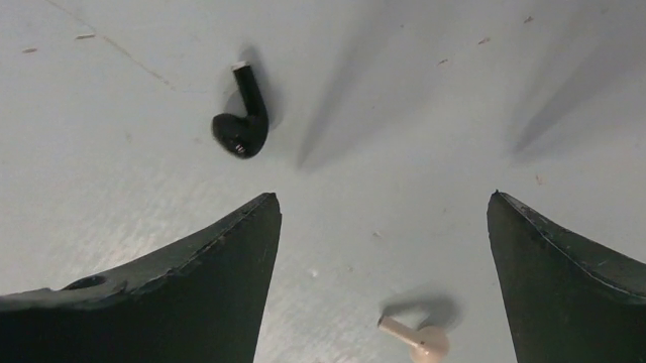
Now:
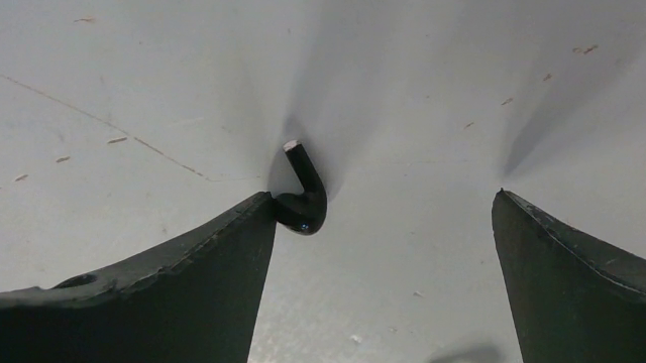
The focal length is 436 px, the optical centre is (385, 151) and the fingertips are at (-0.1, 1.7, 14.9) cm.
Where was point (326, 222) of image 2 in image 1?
[265, 148]
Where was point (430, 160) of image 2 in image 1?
[397, 96]
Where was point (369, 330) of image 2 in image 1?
[326, 265]
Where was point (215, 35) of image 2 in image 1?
out of view
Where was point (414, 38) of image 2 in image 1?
out of view
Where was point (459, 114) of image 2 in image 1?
[433, 48]
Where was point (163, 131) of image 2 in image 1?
[130, 33]
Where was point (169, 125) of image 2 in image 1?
[136, 27]
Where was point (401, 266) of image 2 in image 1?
[360, 204]
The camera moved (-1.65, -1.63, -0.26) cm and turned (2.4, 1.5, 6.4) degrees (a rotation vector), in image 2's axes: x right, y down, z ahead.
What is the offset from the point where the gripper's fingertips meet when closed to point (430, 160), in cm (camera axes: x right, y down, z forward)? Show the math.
In image 1: (397, 96)
Lens distortion: small
Without the rotation = (397, 96) rotated by (-2.4, -1.5, -6.4) degrees = (380, 114)
Parallax in x = 380 - 430 = -50 px
Pixels from centre = 380 - 385 = -5 px
Depth = (focal length · move right - pixels from centre · move ahead) / parallax = (436 · (-1.65) - (-5) · (-0.26)) / (-50) = (-719.4 - 1.3) / (-50) = -720.7 / (-50) = 14.4 cm
Right of the camera = (x - centre x) · depth / focal length = (430 - 385) · 14.4 / 436 = 1.5 cm
Down from the camera = (y - centre y) · depth / focal length = (160 - 151) · 14.4 / 436 = 0.3 cm
From the fingertips = (right, down, depth) - fingertips = (1.5, 0.3, 14.4) - (-0.1, 1.7, 14.9) = (1.6, -1.4, -0.5) cm
Between the fingers? maybe
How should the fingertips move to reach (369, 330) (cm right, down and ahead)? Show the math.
In image 1: (326, 265)
Lens distortion: small
Without the rotation = (326, 265) rotated by (-2.4, -1.5, -6.4) degrees = (328, 292)
Parallax in x = 328 - 369 = -41 px
Pixels from centre = 328 - 385 = -57 px
Depth = (focal length · move right - pixels from centre · move ahead) / parallax = (436 · (-1.65) - (-57) · (-0.26)) / (-41) = (-719.4 - 14.82) / (-41) = -734.22 / (-41) = 17.9 cm
Right of the camera = (x - centre x) · depth / focal length = (369 - 385) · 17.9 / 436 = -0.7 cm
Down from the camera = (y - centre y) · depth / focal length = (330 - 151) · 17.9 / 436 = 7.3 cm
From the fingertips = (right, down, depth) - fingertips = (-0.7, 7.3, 17.9) - (-0.1, 1.7, 14.9) = (-0.6, 5.6, 3.0) cm
Between the fingers? no
